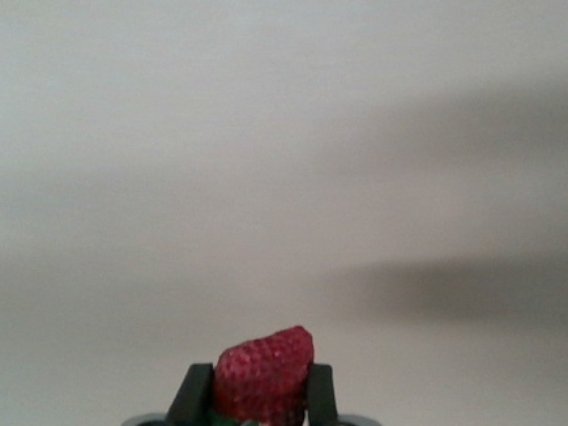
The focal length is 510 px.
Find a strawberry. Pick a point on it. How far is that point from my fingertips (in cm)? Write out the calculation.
Where the fingertips would meet: at (262, 395), depth: about 16.4 cm
Strawberry: at (261, 373), depth: about 14.2 cm
Ahead = object depth - fingertip depth = 14.2 - 16.4 = -2.2 cm
Right of the fingertips: about 0.1 cm
Down from the fingertips: about -1.4 cm
Straight-line distance = sqrt(ahead^2 + right^2 + down^2) = sqrt((-2.2)^2 + 0.1^2 + (-1.4)^2) = 2.6 cm
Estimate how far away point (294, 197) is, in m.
0.252
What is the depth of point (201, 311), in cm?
28.6
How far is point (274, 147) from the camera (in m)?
0.247
